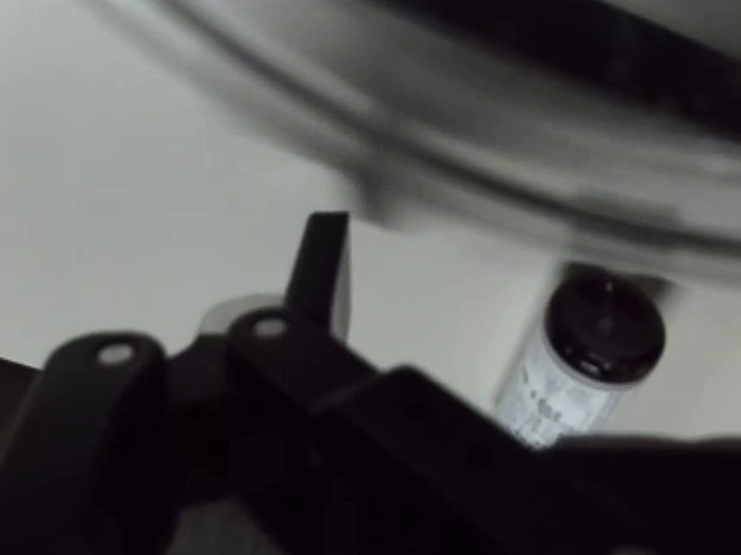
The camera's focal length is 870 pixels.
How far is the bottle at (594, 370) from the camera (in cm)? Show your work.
Real size ≈ 2.2 cm
Endpoints: (530, 334), (629, 390)
Size in pixels = sqrt((629 - 530)^2 + (390 - 334)^2) = 114 px
Depth = focal length * real size / size in pixels = 870 * 2.2 / 114 = 16.8 cm
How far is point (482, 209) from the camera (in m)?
0.17
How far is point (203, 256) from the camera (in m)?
0.19
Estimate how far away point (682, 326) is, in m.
0.19
